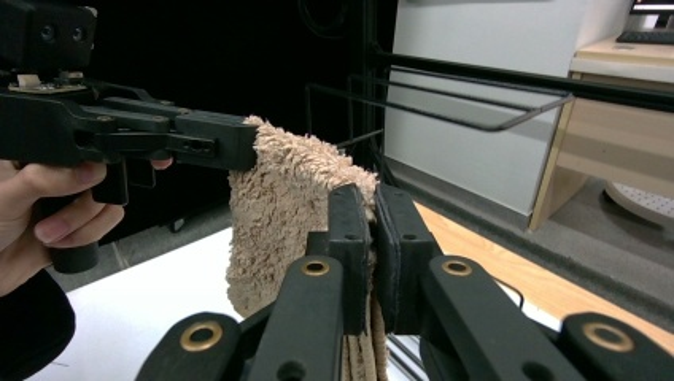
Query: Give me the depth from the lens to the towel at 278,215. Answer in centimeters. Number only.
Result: 17.3
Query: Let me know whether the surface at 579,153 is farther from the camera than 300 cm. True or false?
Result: false
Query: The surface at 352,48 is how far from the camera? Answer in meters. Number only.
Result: 1.433
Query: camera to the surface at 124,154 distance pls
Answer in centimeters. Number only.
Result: 16.4
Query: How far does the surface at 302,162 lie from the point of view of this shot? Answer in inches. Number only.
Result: 6.2
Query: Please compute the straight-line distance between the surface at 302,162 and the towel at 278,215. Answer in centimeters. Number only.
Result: 3.2
